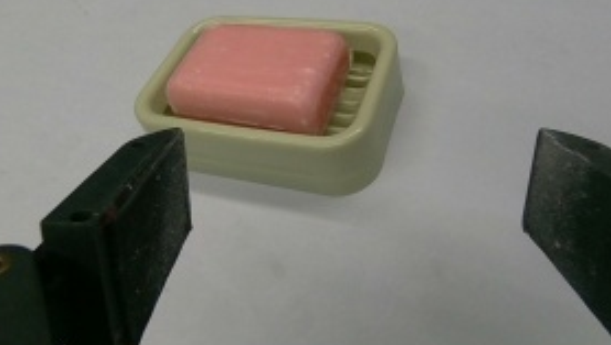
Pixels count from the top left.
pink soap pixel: (258,78)
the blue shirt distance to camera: not in this picture
